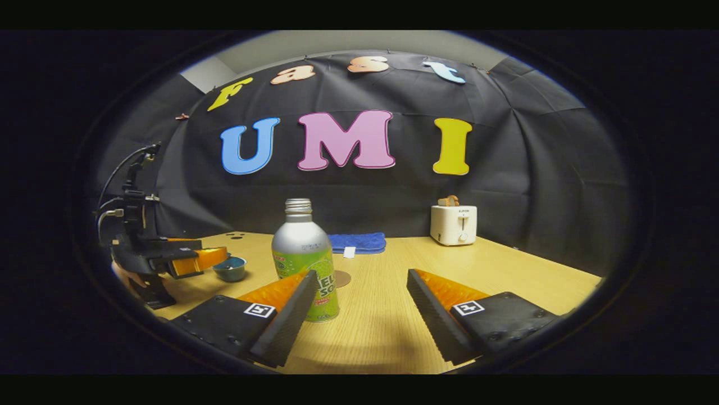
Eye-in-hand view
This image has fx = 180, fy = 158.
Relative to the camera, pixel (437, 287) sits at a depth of 106 mm.
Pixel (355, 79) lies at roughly 559 mm from the camera.
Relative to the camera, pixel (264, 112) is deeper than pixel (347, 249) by 77 mm.
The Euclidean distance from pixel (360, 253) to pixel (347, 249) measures 38 mm.
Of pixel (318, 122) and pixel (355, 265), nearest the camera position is pixel (355, 265).
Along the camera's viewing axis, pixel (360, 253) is 490 mm out.
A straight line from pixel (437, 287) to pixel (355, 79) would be 807 mm long.
